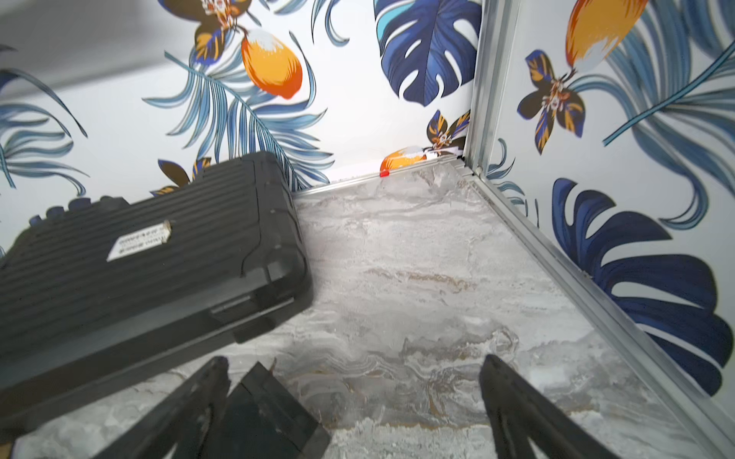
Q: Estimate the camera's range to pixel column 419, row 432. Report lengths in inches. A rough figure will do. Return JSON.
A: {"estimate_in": 8}
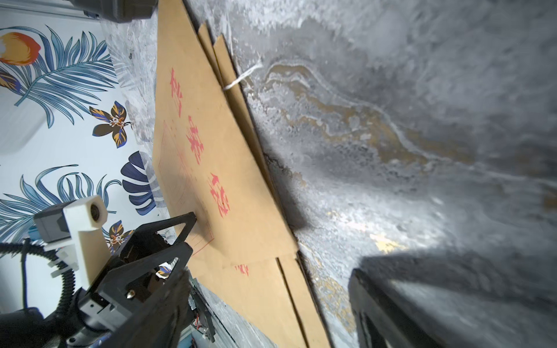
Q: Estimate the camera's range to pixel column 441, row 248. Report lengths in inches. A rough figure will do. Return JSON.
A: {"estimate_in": 3}
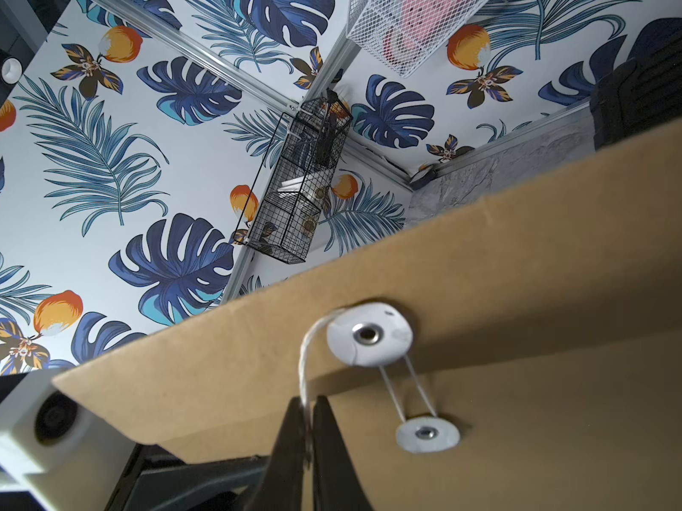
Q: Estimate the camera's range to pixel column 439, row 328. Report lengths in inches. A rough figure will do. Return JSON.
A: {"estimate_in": 3}
